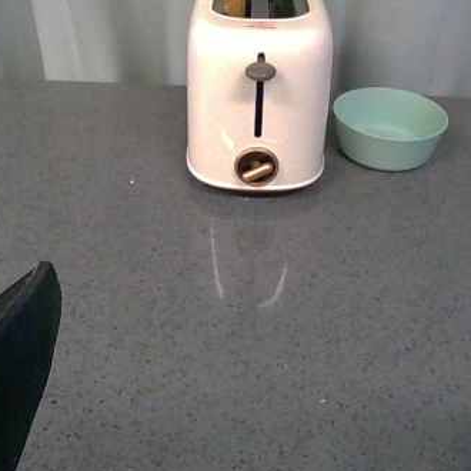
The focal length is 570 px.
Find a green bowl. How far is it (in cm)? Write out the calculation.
Location: (384, 119)
Opposite edges: (337, 129), (446, 129)
Apparent span = 446 - 337 = 109 px
Real span ≈ 11.6 cm
Depth = focal length * real span / apparent span = 570 * 11.6 / 109 = 60.7 cm
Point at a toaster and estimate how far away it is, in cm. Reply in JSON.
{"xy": [257, 66], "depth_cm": 44.5}
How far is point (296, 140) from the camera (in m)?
0.50
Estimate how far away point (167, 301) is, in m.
0.43
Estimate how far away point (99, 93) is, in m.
0.75
